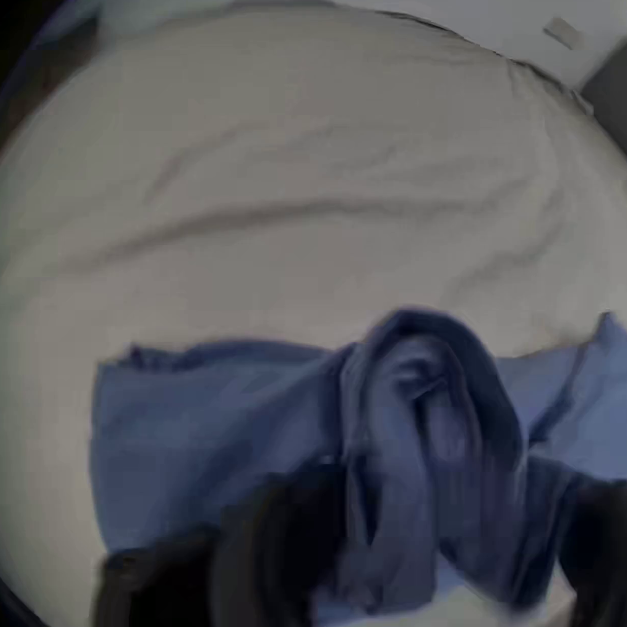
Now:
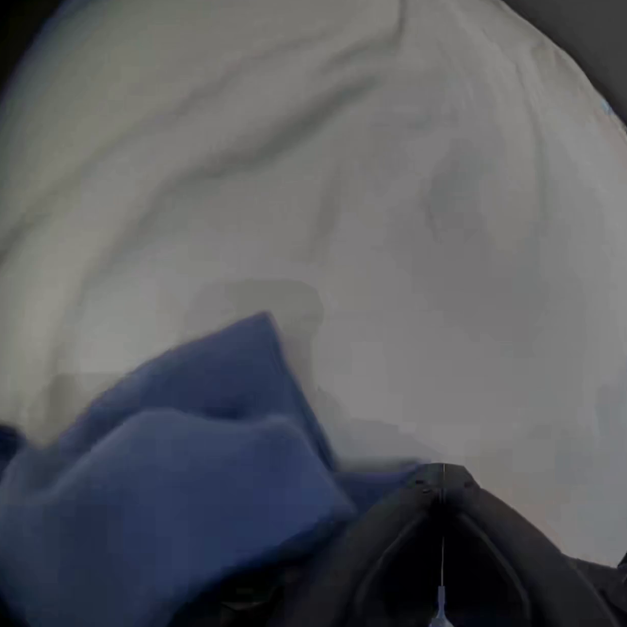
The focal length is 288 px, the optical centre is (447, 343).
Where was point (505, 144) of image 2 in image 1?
[606, 281]
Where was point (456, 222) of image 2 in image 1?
[591, 318]
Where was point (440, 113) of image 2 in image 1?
[583, 260]
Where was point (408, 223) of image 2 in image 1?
[577, 313]
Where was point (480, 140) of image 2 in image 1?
[597, 278]
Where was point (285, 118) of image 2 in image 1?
[534, 246]
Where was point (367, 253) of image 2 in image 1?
[566, 321]
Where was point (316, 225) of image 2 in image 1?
[552, 303]
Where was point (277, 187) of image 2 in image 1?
[538, 281]
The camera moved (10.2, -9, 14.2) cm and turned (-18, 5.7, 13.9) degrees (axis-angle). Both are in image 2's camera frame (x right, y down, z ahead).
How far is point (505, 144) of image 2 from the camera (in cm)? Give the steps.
In image 1: (606, 281)
Lens distortion: too large to triangulate
Estimated depth ≈ 17.0 cm
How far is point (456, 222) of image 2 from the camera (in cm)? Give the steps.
In image 1: (591, 318)
Lens distortion: too large to triangulate
Estimated depth ≈ 13.2 cm
